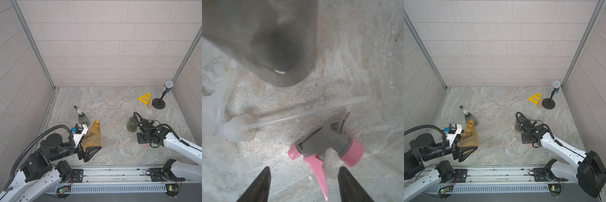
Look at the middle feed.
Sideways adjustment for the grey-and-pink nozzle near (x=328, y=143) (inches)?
Right: 1.1 inches.
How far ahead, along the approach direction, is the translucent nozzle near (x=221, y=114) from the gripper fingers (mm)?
~63 millimetres.
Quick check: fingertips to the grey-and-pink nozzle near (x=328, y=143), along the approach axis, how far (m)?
~0.045 metres.
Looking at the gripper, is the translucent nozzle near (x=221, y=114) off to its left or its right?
Left.
